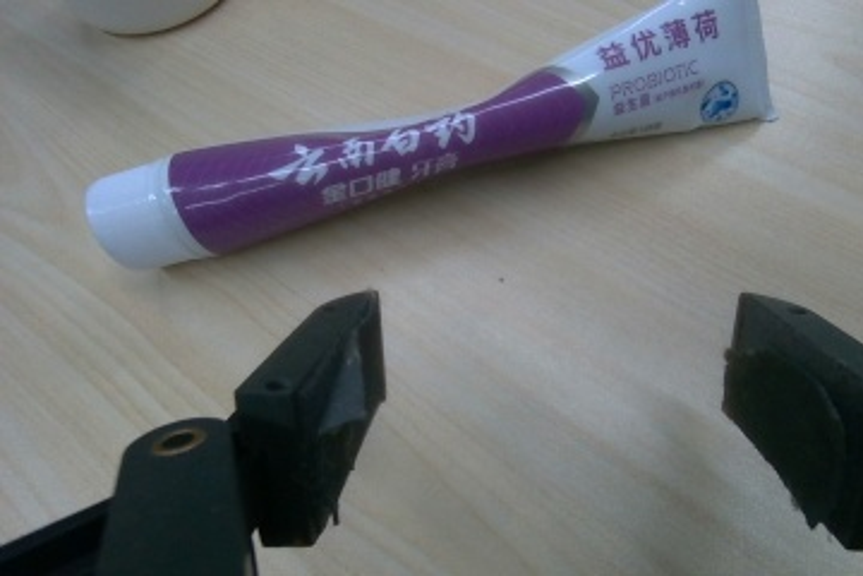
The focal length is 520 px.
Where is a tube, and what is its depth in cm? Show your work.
Pixel: (665, 78)
Endpoints: (87, 215), (764, 49)
Span in the image = sqrt((764 - 87)^2 + (215 - 49)^2) = 697 px
Physical span: about 19.6 cm
Depth = focal length * physical span / span in the image = 520 * 19.6 / 697 = 14.6 cm
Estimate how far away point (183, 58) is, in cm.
20.8
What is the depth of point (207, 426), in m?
0.064
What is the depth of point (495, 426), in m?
0.129
